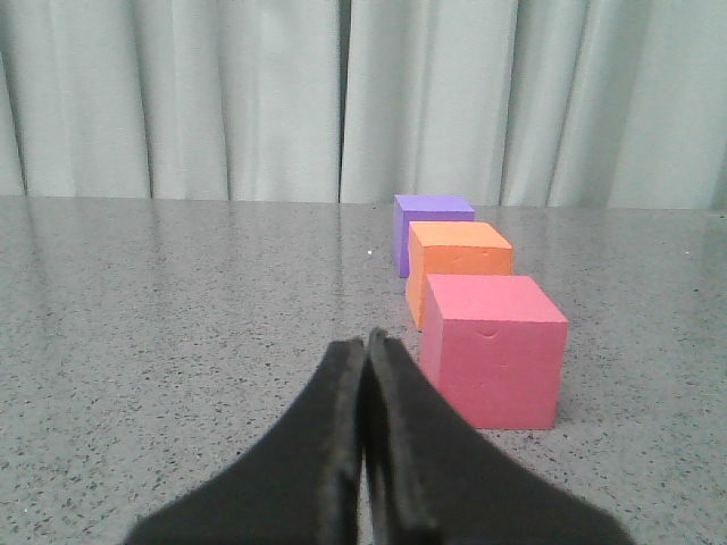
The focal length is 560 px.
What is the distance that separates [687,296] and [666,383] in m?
0.157

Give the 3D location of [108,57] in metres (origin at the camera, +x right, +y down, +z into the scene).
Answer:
(-0.301, -0.223, 0.660)

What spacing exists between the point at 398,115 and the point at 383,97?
3.2cm

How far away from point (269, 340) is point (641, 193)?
1.986 feet

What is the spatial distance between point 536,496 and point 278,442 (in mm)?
34

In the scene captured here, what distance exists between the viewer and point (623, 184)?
2.478ft

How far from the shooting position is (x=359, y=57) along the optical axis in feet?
2.227

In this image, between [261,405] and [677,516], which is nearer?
[677,516]

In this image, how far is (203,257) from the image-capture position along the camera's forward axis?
516 millimetres

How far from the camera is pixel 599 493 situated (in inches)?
9.45

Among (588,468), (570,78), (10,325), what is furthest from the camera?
(570,78)

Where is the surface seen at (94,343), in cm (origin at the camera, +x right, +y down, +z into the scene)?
(-16.9, 6.0, 35.3)

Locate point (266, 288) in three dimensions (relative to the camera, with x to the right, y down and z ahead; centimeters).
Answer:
(-7.8, 3.3, 44.5)

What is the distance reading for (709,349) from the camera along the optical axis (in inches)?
14.49

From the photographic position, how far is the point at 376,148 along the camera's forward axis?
28.47 inches

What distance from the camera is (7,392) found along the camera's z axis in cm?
30.0

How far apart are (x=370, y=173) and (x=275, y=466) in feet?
2.201

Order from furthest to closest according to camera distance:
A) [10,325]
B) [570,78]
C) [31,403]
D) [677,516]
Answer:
[570,78]
[10,325]
[31,403]
[677,516]

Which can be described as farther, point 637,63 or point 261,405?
point 637,63

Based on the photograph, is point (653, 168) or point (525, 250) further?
point (653, 168)

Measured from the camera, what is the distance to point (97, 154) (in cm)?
69.7

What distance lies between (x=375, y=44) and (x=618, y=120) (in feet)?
1.079

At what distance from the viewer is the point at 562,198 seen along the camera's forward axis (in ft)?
2.427
